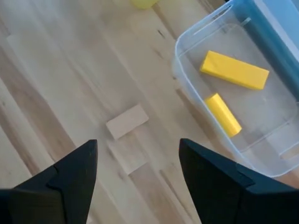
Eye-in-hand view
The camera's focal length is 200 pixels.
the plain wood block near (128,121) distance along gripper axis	7.3 in
